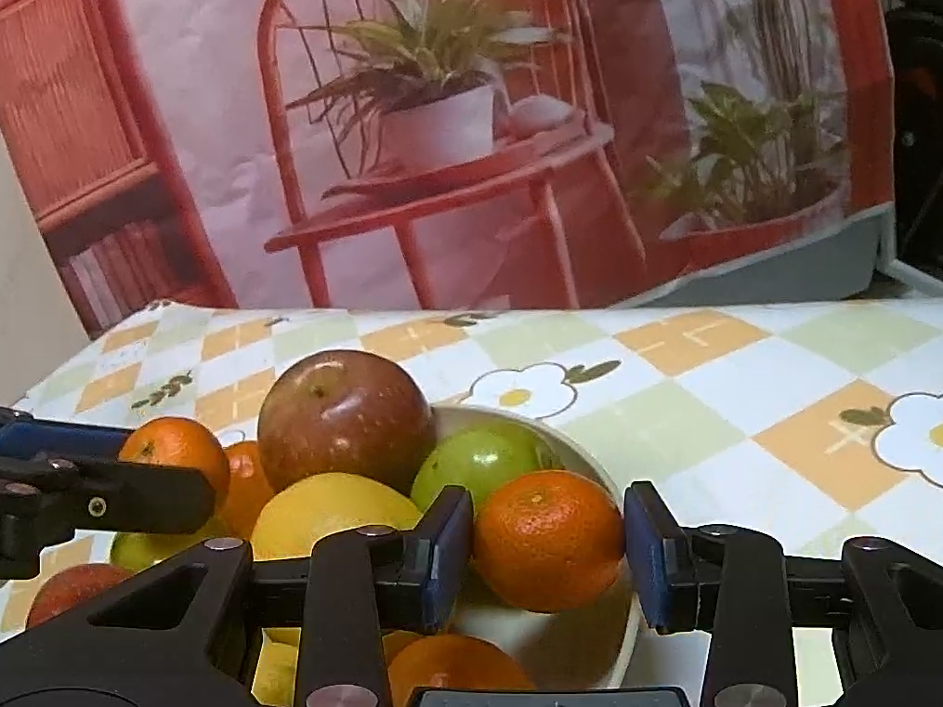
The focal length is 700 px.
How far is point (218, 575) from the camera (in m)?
0.080
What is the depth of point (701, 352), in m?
0.304
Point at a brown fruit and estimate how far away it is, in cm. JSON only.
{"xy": [345, 410], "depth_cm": 21.1}
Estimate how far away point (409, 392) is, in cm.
22.4
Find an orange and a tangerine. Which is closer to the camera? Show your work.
Orange: at (545, 540), depth ≈ 13.1 cm
Tangerine: at (169, 439), depth ≈ 18.3 cm
Comparison: 13.1 < 18.3
Closer to the camera: orange
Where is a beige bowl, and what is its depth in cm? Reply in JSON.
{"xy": [577, 648], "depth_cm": 16.8}
